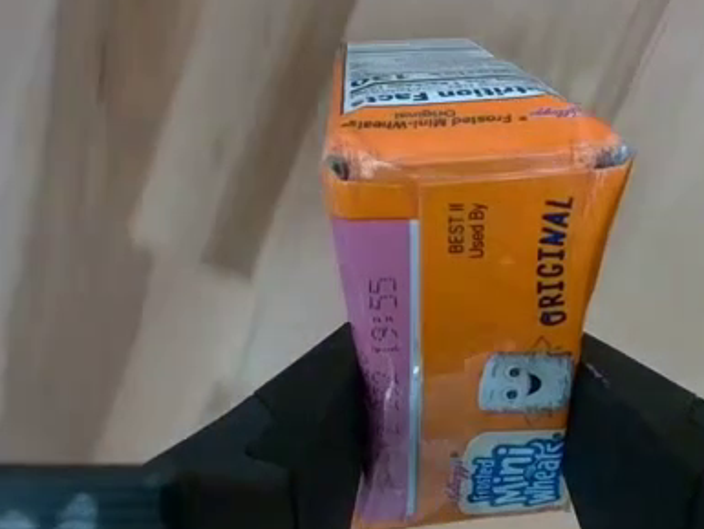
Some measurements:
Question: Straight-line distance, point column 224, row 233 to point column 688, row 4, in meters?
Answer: 0.179m

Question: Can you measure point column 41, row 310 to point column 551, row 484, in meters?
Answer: 0.188m

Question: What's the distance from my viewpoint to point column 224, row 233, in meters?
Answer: 0.211m

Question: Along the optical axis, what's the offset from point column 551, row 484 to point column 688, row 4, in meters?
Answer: 0.095m

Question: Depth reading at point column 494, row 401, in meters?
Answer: 0.087m

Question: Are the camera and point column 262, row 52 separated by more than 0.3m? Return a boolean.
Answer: false

